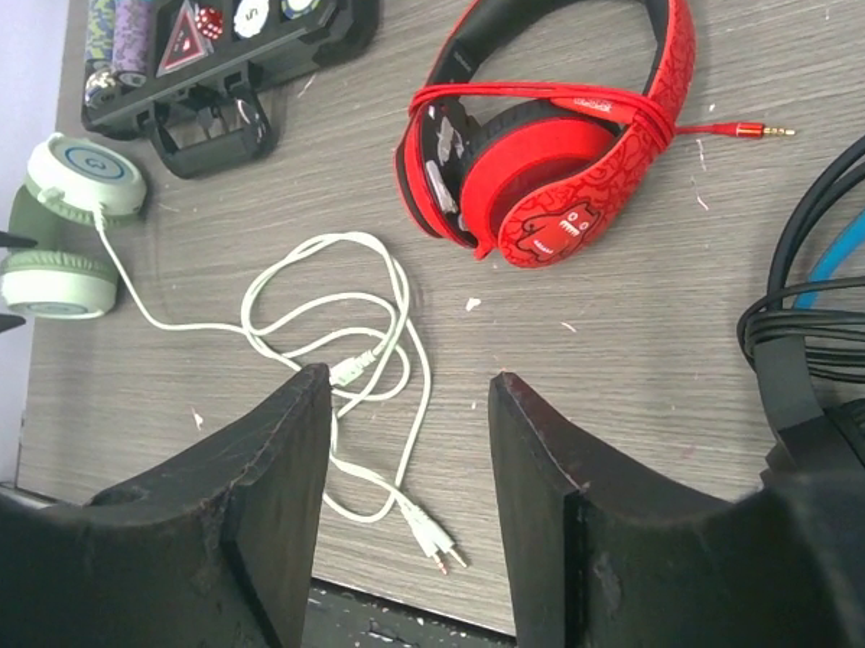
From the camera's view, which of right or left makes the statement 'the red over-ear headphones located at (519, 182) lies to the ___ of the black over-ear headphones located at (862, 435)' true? Left
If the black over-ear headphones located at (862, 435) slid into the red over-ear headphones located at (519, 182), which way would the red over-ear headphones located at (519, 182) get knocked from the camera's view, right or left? Left
